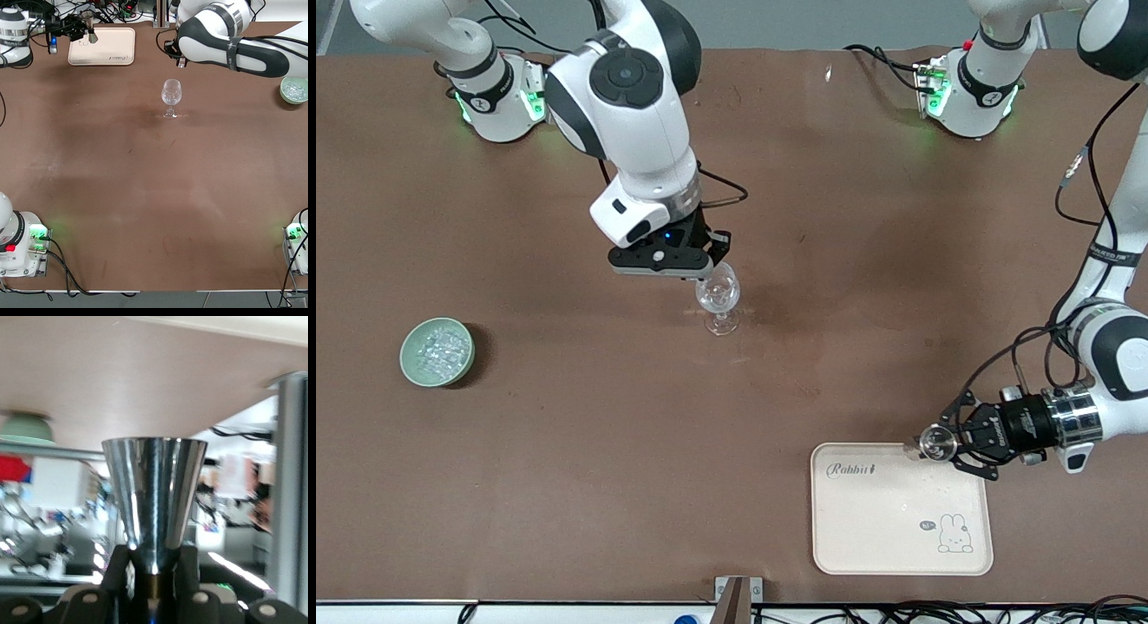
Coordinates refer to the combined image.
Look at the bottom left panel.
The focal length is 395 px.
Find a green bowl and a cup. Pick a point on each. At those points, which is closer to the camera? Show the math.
Green bowl: at (26, 428), depth ~ 89.8 cm
Cup: at (154, 480), depth ~ 13.6 cm
Compare the depths: 13.6 < 89.8
Closer: cup
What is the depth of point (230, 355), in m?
0.440
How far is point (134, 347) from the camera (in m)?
0.437
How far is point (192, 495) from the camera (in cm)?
14.5
